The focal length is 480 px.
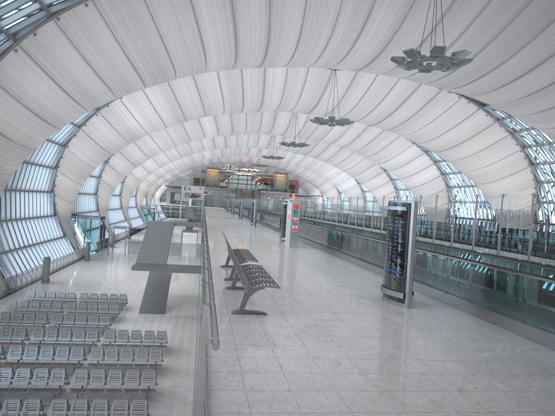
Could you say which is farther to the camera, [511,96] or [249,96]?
[249,96]

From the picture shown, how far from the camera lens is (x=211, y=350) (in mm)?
5331

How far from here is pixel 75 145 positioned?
1733 inches

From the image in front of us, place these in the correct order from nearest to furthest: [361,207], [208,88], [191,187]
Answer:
[361,207] → [191,187] → [208,88]

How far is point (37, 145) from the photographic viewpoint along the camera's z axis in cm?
3115

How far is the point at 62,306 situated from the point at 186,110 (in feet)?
87.2

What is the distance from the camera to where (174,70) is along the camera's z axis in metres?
30.7

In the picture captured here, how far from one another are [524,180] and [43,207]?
47.9m

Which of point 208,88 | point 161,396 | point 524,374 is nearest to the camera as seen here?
point 524,374

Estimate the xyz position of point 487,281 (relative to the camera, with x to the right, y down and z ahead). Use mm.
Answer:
(3488, 1229, 7982)

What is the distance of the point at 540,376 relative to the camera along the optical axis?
5.17m

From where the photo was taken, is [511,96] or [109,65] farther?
[511,96]

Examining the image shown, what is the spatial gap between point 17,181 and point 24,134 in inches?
364

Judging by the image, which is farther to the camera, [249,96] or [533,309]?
[249,96]

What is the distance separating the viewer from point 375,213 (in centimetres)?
1767

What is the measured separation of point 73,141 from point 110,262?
11892 millimetres

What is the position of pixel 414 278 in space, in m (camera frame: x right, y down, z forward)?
(3.05, 1.56, 10.70)

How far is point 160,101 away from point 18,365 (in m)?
31.5

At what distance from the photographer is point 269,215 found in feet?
114

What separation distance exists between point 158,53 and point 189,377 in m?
18.9

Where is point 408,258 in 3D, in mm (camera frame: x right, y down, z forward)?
(2294, 878, 8422)

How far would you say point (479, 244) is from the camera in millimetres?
10917

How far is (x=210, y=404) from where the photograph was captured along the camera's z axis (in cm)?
392
